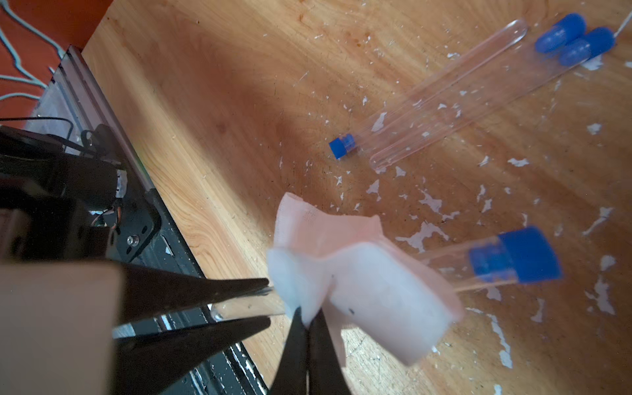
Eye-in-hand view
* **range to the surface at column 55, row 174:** 0.226 m
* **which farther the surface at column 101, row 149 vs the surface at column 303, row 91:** the surface at column 101, row 149
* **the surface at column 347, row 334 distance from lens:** 0.184 m
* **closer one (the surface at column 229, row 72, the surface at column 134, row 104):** the surface at column 229, row 72
